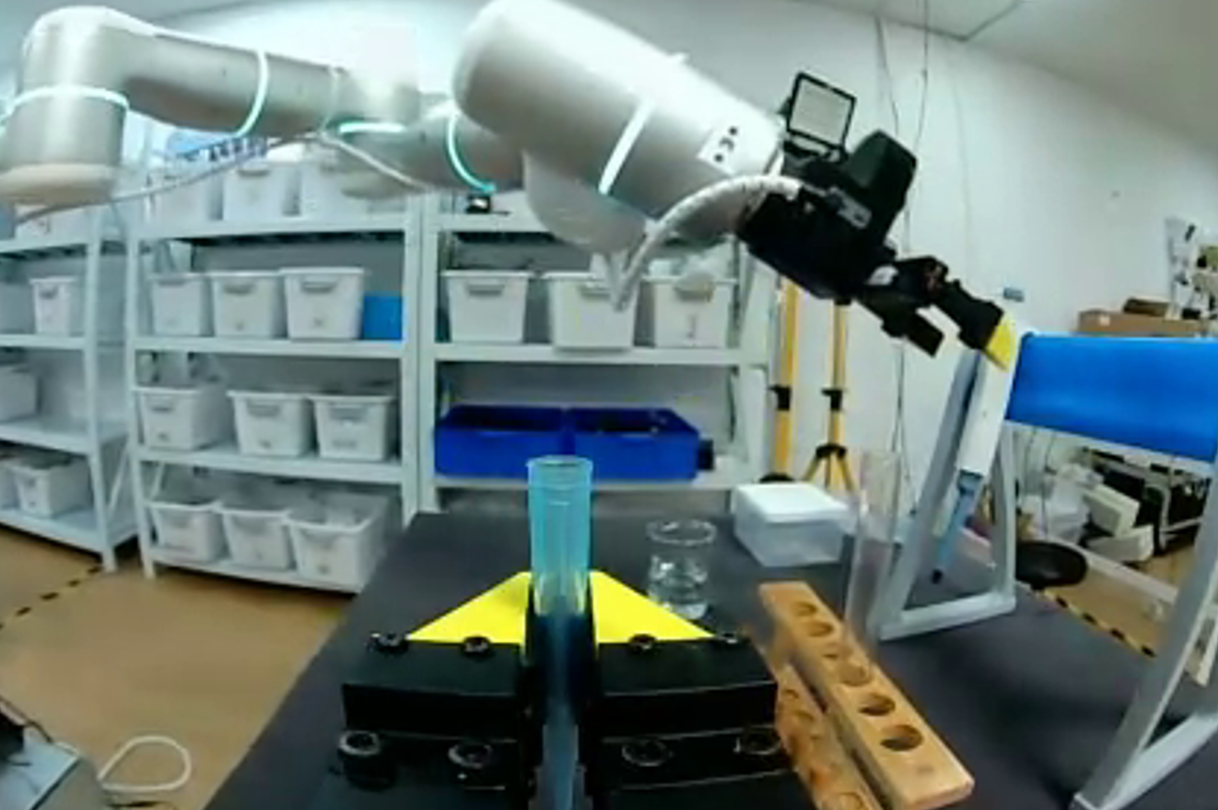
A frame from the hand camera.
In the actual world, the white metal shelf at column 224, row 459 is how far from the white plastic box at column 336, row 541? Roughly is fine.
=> Approximately 0.51 meters.
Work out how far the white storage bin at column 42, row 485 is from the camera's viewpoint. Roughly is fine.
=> Looks like 2.01 meters.
